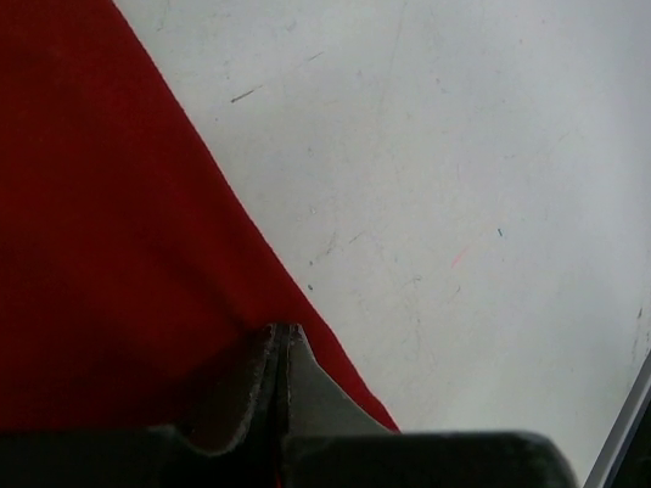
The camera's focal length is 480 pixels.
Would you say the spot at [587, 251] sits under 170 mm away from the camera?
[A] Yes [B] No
B
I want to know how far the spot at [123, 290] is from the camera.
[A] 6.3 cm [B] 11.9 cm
B
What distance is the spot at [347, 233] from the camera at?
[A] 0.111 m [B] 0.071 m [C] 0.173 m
C
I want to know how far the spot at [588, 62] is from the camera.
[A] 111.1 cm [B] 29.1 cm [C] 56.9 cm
B
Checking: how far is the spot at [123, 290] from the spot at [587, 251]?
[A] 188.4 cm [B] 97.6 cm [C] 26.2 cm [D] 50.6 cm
C
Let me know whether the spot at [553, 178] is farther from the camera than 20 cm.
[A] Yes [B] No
A
